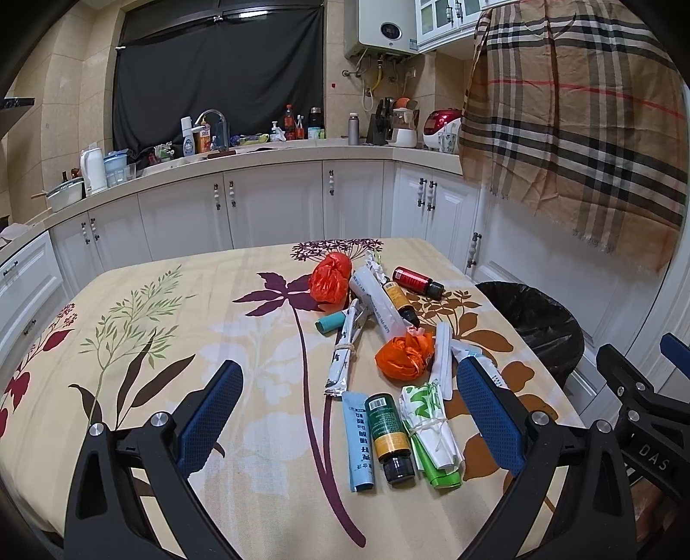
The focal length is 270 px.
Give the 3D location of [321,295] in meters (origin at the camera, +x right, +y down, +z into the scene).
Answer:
(-0.030, 0.007, 0.294)

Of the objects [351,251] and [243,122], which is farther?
[243,122]

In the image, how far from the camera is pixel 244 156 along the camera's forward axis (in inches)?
36.36

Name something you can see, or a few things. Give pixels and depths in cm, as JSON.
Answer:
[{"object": "crumpled orange plastic bag", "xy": [406, 356], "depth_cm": 20.9}, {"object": "black cap", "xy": [399, 470], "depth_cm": 13.9}, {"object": "pale blue tube", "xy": [357, 440], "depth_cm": 16.4}]

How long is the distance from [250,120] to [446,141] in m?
1.17

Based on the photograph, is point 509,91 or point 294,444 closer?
point 294,444

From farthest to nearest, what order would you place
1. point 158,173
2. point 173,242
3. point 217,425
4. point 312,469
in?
1. point 173,242
2. point 158,173
3. point 312,469
4. point 217,425

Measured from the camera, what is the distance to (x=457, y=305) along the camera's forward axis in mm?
319

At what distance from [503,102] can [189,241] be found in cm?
127.3

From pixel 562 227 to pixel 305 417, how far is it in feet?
1.85

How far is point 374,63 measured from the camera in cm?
121.5

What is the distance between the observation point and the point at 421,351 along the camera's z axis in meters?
0.22

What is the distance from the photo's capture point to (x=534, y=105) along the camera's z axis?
1.181 ft

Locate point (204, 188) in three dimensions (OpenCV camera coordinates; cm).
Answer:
(-61.5, -43.1, 94.7)

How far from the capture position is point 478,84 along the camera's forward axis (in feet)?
1.59

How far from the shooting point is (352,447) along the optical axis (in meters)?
0.16

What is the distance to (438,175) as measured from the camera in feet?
2.81

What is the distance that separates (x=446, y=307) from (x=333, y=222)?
0.98m
